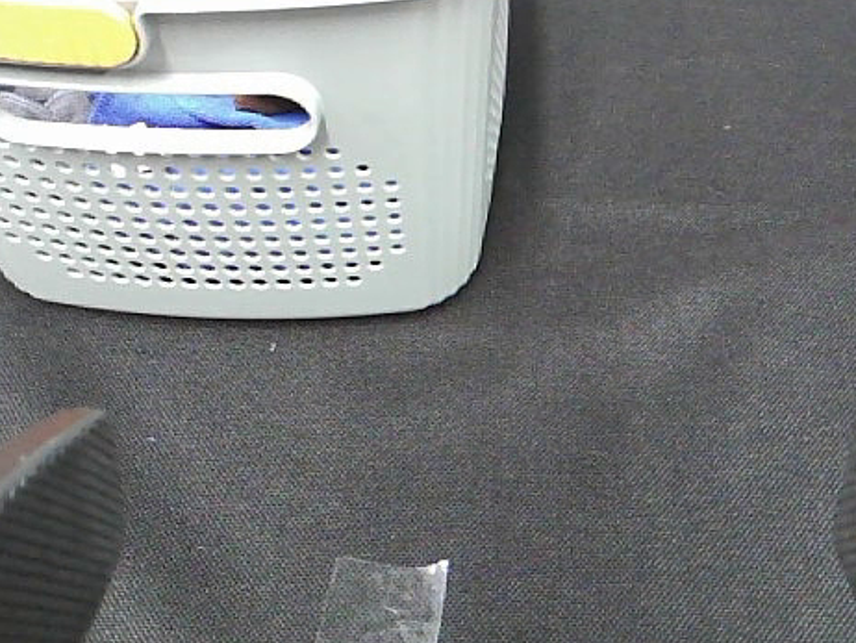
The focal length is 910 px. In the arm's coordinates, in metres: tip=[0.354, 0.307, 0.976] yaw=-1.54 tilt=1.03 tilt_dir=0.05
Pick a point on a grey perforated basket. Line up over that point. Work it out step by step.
Grey perforated basket: pixel (245, 202)
Spot straight below the gripper: below the picture
Offset right in the picture ≈ -0.093 m
Offset up in the picture ≈ 0.179 m
Picture right, in the arm's axes = (cos(yaw), sin(yaw)) = (cos(-1.54), sin(-1.54)) = (0.031, -1.000)
Picture up, in the arm's axes = (-sin(yaw), cos(yaw)) = (1.000, 0.031)
Move = offset right × picture right + offset up × picture up = -0.093 × (0.031, -1.000) + 0.179 × (1.000, 0.031) = (0.176, 0.099) m
New position = tip + move = (0.354, 0.307) + (0.176, 0.099) = (0.530, 0.406) m
Distance to move = √(0.176² + 0.099²) = 0.202 m
Lined up before the move (within 0.02 m)? 0.202 ≥ 0.02, so no
